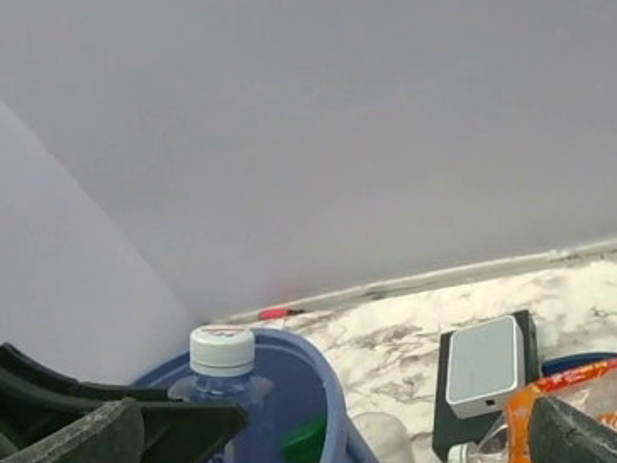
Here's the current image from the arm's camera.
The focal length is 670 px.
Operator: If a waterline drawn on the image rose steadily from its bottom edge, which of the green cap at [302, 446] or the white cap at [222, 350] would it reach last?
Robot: The white cap.
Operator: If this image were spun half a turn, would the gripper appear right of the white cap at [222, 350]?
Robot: No.
